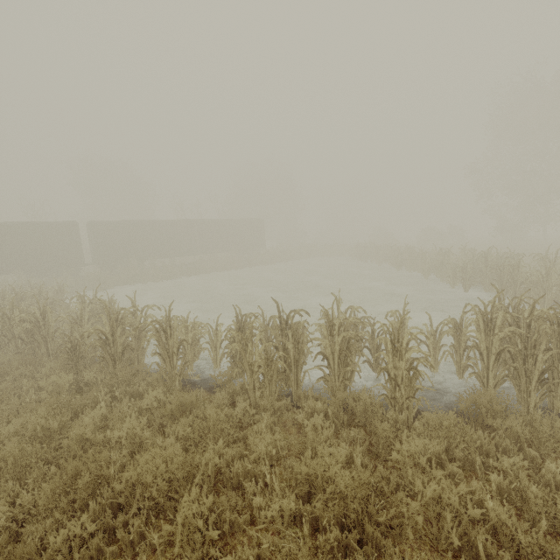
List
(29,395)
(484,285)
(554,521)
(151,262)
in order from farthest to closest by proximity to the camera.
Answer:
(151,262), (484,285), (29,395), (554,521)

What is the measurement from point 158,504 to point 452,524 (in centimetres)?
331

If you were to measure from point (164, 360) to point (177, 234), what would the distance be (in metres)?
25.0

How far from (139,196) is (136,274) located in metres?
26.6

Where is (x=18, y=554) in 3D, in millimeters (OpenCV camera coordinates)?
(-2299, 2415, 2465)

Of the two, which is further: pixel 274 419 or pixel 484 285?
pixel 484 285

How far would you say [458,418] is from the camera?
12.3 ft

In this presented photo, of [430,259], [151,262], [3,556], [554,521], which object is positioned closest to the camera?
[3,556]

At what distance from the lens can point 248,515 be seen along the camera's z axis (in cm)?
317

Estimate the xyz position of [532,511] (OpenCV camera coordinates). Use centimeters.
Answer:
(264, 242, 292)

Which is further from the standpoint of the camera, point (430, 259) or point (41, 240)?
point (41, 240)

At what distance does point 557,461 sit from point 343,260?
3007 cm

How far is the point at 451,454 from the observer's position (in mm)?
3867

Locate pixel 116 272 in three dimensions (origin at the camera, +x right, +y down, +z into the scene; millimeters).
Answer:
(-15199, -693, 26078)

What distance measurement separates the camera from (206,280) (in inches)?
1036

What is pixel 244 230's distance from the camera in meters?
33.9

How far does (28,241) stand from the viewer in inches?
841

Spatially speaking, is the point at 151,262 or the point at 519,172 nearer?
the point at 151,262

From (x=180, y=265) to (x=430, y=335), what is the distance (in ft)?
80.7

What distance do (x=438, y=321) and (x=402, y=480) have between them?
26.5ft

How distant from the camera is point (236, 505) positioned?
346 centimetres

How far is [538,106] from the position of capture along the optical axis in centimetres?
2675
